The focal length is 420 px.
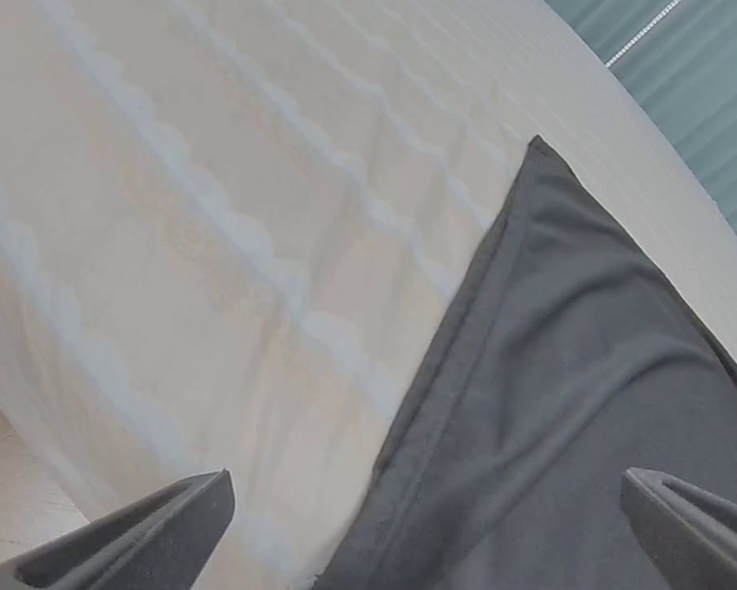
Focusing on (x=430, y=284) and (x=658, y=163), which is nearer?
(x=430, y=284)

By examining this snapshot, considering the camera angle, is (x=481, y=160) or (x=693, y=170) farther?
(x=693, y=170)

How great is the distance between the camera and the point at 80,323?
14.0 cm

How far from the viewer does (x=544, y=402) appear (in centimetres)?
21.2

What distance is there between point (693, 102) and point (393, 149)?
1612mm

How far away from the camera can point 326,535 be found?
145mm

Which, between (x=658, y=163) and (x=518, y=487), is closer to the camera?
(x=518, y=487)

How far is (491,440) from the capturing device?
0.607 feet

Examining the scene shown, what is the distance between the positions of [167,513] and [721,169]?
6.140ft

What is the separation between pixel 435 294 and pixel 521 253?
0.087m

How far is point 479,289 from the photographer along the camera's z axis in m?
0.231

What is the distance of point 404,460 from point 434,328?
0.069 meters

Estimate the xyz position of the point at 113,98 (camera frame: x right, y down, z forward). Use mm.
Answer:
(-120, -88, 172)

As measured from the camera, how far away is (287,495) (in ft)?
0.477

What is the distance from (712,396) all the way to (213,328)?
45.8 centimetres

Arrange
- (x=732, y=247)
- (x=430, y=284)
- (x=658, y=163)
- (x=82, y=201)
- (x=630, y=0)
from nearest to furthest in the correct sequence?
1. (x=82, y=201)
2. (x=430, y=284)
3. (x=658, y=163)
4. (x=732, y=247)
5. (x=630, y=0)

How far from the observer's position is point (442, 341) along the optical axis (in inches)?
8.05

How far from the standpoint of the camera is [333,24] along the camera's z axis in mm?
301

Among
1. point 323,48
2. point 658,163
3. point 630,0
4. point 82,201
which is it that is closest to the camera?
point 82,201

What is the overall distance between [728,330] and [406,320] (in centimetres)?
57.2

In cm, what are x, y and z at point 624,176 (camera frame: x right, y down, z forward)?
(35.6, -16.7, 51.4)

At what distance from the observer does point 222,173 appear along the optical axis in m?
0.184

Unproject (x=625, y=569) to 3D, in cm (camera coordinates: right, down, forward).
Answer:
(13.3, 15.2, 18.0)
